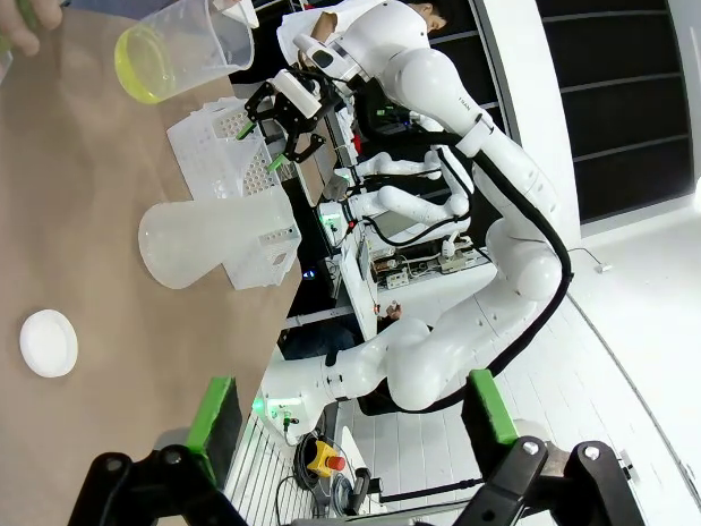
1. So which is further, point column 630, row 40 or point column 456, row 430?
Point column 630, row 40
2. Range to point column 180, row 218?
0.414 m
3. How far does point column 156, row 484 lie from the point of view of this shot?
0.081 m
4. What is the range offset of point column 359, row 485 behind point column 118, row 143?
0.676 m
